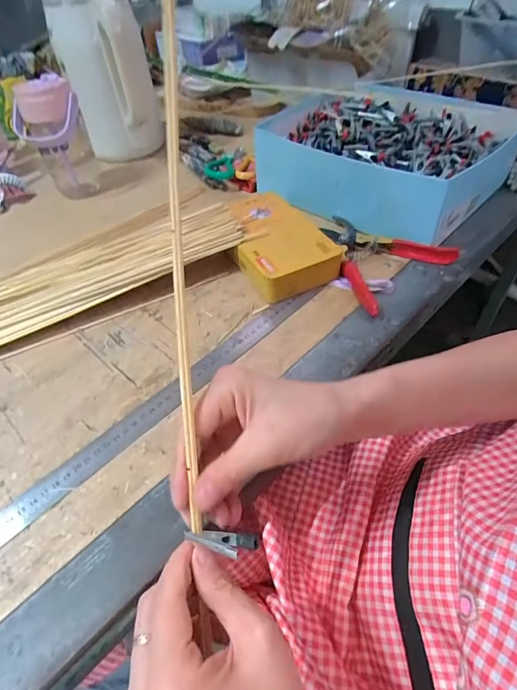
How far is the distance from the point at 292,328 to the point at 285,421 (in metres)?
0.217

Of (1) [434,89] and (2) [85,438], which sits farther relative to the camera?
(1) [434,89]

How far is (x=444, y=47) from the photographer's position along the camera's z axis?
0.769m

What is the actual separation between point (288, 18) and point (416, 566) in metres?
1.108

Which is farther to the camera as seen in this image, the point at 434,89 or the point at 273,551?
the point at 434,89

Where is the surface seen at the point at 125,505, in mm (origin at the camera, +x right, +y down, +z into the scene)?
(-109, 132, 319)

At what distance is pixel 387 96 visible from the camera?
650 mm

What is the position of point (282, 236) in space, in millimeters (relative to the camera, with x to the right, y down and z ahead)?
(31, -136, 499)

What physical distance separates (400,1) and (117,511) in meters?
1.068

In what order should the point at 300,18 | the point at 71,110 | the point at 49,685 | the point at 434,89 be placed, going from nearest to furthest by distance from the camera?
the point at 49,685, the point at 71,110, the point at 434,89, the point at 300,18

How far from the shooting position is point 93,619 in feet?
0.864

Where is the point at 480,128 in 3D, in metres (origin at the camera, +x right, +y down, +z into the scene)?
(0.341, -0.330, 0.604)

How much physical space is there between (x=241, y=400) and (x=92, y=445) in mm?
193

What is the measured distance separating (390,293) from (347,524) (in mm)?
265

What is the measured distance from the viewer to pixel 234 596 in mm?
202

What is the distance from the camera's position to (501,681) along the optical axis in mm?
186

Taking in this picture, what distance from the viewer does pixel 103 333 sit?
454mm

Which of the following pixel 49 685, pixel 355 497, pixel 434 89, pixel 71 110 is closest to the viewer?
pixel 49 685

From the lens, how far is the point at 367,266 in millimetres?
506

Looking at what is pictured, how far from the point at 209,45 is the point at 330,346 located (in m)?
1.019

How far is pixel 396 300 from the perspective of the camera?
46.1cm

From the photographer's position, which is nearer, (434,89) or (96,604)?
(96,604)

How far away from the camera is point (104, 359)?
0.429m
